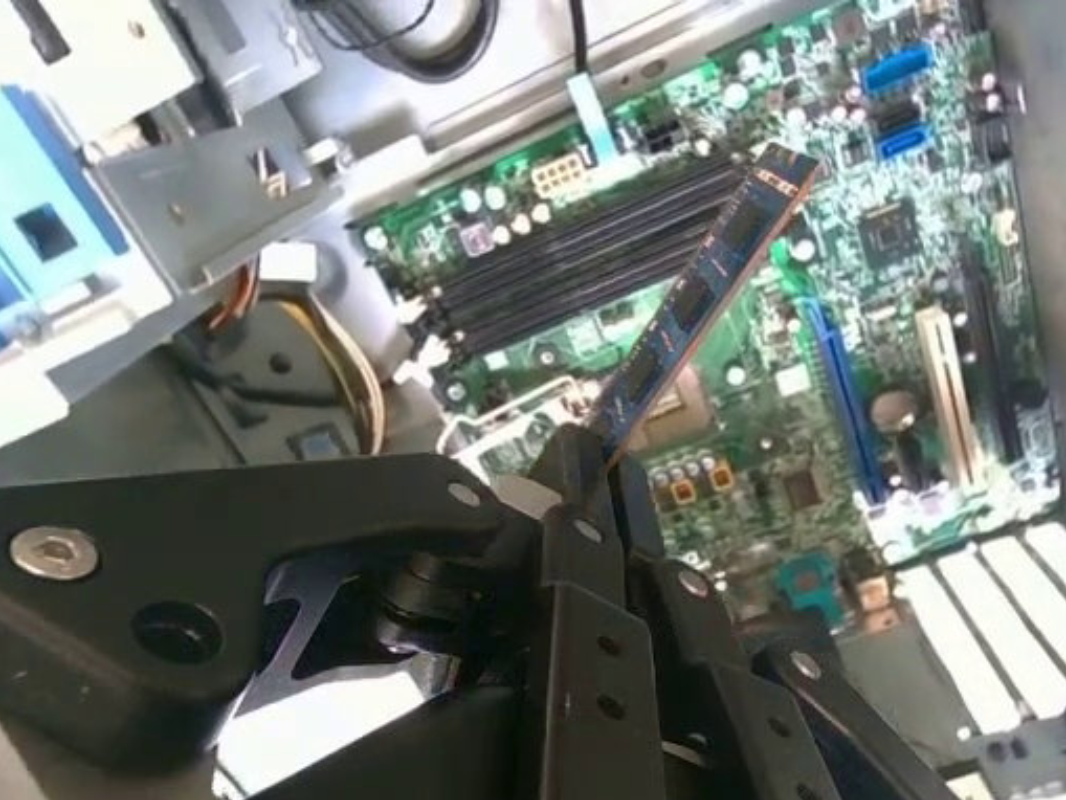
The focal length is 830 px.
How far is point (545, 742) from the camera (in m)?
0.07
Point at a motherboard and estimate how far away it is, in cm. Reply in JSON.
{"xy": [853, 428], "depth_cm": 36.4}
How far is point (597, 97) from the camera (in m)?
0.30
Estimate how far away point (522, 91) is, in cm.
32.1
